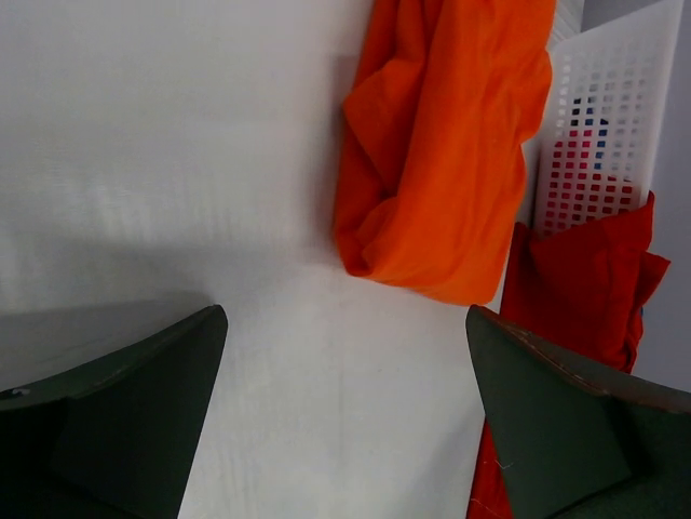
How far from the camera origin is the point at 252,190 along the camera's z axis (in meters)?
0.159

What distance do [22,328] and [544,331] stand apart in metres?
0.462

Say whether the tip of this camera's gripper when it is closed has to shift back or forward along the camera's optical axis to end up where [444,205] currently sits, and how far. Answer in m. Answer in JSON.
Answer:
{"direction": "forward", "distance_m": 0.034}

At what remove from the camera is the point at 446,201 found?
0.184m

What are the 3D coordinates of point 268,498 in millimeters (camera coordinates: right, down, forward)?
(-32, 105, 194)

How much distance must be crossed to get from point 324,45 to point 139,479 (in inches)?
6.61

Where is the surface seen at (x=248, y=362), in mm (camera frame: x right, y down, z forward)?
(-36, 37, 171)

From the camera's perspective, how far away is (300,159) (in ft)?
0.578

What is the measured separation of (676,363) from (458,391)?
324mm

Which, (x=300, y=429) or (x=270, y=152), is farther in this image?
(x=300, y=429)

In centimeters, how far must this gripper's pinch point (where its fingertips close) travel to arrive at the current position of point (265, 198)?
5.5

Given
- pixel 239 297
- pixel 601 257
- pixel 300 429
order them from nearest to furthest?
pixel 239 297, pixel 300 429, pixel 601 257

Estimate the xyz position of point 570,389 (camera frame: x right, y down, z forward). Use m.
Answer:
(0.044, 0.022, 0.079)

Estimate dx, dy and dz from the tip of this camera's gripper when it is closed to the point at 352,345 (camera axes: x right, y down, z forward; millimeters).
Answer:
(10, 23, 78)

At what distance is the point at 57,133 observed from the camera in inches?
4.23

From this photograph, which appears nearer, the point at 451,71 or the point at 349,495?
the point at 451,71

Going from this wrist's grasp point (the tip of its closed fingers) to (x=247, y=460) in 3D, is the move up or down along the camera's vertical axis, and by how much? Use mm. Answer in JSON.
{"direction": "down", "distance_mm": 63}

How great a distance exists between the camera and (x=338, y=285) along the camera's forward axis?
8.27 inches

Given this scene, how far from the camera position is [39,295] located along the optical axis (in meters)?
0.110

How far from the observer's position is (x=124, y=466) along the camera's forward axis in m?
0.085

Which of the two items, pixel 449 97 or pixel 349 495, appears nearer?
pixel 449 97

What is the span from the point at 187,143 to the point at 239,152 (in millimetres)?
21

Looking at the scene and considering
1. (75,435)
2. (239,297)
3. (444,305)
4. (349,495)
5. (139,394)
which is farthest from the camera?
(444,305)

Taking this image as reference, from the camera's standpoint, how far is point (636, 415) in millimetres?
61

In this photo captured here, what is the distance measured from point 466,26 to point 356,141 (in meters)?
0.063

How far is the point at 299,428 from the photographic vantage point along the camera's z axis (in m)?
0.203

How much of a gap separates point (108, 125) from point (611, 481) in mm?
140
